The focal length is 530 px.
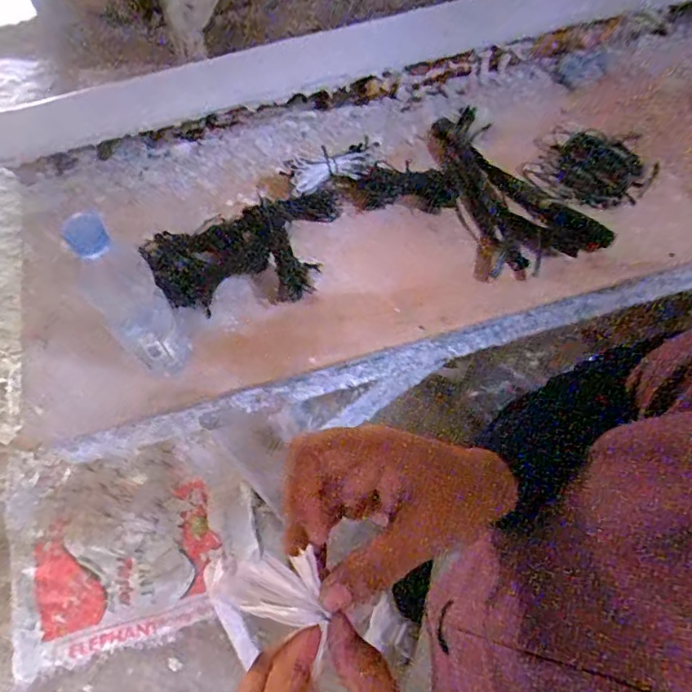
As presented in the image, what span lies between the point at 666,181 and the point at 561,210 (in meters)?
0.21

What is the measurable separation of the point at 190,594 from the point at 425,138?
1.10 meters

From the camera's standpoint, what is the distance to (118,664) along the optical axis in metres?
1.18

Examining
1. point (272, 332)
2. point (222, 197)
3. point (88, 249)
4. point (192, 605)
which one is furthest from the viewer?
point (192, 605)

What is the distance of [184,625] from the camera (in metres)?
1.20

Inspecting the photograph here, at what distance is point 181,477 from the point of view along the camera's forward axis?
135.2 cm

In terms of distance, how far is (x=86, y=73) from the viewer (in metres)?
1.93

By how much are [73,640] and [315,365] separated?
3.360 feet

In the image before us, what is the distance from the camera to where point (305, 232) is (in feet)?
2.28

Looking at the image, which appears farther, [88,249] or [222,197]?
[222,197]

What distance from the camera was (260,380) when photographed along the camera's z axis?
2.084ft

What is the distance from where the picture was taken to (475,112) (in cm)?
82.4

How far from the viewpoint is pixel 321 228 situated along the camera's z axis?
2.322ft

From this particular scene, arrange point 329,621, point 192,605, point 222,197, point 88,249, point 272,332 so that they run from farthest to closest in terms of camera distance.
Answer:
point 192,605
point 222,197
point 272,332
point 88,249
point 329,621

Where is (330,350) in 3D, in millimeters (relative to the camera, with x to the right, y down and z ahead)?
(-18, 5, 643)

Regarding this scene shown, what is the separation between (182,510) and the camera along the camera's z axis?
131.9cm

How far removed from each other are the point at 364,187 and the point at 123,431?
45.0 cm

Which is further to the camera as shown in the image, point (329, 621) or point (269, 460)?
point (269, 460)

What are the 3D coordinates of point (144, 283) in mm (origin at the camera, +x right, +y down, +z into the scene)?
(-209, -65, 549)

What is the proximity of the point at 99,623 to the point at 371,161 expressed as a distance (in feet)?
3.85

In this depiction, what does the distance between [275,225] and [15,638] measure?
46.11 inches

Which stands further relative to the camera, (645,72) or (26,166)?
(645,72)

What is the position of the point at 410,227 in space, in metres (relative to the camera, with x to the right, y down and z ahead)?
(0.090, -0.164, 0.729)
